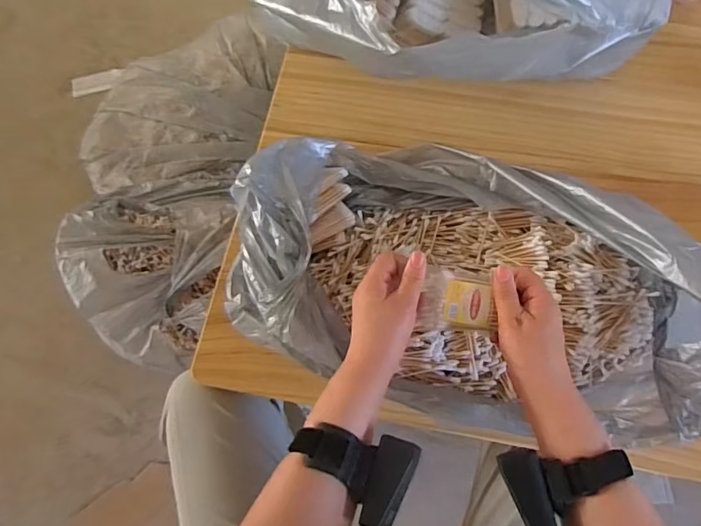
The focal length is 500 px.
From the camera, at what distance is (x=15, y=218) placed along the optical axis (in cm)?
126.9

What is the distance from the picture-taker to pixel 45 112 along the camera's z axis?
1378 mm

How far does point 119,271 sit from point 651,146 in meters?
0.915

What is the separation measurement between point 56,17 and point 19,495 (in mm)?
1224

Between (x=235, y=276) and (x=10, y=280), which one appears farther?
(x=10, y=280)

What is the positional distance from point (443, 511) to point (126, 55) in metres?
1.385

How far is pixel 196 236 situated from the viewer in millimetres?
977

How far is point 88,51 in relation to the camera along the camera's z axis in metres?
1.377

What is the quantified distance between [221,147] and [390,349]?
869mm

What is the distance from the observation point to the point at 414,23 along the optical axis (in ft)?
2.013

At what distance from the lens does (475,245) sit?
0.614m

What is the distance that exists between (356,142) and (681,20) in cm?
53.1

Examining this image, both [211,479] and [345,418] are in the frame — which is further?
[211,479]

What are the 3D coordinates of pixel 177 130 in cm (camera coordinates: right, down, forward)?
(-38.8, -30.0, 117.5)

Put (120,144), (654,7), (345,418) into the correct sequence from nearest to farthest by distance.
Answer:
1. (345,418)
2. (654,7)
3. (120,144)

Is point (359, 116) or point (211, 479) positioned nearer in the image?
point (211, 479)

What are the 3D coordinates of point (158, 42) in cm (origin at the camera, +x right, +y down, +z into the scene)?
(-54.0, -62.4, 147.2)

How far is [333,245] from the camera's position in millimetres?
628

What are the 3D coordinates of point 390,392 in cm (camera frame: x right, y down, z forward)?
(4.3, 13.5, 52.0)

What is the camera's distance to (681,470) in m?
0.567

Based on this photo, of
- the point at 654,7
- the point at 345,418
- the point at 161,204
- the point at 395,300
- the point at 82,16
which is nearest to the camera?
the point at 345,418

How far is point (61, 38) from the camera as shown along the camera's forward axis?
144.8cm

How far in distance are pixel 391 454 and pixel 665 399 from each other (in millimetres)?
278
